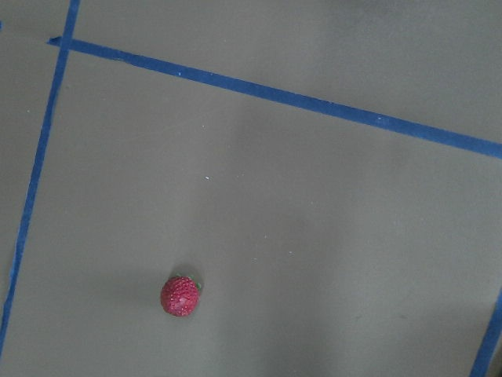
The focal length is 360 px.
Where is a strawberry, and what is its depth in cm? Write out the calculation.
Pixel: (180, 290)
Edges: (177, 316), (181, 277)
Span in the image = sqrt((181 - 177)^2 + (316 - 277)^2) = 39 px
Real span ≈ 3.0 cm
Depth = focal length * real span / span in the image = 360 * 3.0 / 39 = 27.7 cm
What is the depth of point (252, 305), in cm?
29.7
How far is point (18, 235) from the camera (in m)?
0.338
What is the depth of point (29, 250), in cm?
33.6
